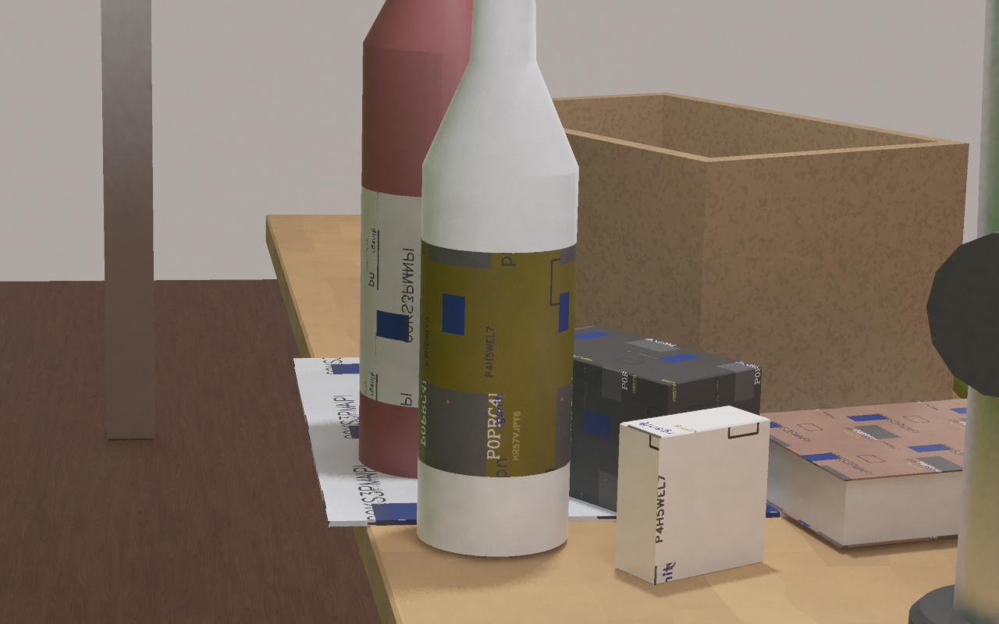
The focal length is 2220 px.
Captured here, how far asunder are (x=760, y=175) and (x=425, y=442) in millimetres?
282

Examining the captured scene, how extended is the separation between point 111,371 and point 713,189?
121.46 inches

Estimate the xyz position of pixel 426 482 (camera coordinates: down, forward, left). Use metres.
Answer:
(0.084, 1.090, 0.036)

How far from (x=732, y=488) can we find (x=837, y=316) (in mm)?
262

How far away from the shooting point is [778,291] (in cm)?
127.2

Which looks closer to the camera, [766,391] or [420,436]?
[420,436]

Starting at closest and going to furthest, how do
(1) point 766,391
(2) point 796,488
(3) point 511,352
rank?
1. (3) point 511,352
2. (2) point 796,488
3. (1) point 766,391

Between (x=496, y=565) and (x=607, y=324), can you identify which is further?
(x=607, y=324)

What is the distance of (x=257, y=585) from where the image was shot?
3416mm

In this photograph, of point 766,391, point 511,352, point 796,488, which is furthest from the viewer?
point 766,391

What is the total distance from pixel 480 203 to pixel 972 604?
0.299m

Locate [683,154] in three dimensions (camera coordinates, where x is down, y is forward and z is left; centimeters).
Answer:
(-8.9, 125.6, -10.4)

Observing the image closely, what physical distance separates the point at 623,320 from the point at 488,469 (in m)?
0.260

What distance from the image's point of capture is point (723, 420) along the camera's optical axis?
3.503ft

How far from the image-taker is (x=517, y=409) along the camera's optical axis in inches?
41.91

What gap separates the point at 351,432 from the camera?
1300 mm

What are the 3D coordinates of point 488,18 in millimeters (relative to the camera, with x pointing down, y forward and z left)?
(-139, 1049, 5)

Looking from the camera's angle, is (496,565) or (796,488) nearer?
(496,565)

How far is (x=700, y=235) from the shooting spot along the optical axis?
4.058 feet

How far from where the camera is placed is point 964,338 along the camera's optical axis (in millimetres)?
873

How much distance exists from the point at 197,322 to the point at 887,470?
4264mm

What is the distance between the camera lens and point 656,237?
127.1 cm

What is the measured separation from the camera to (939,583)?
1.063 m
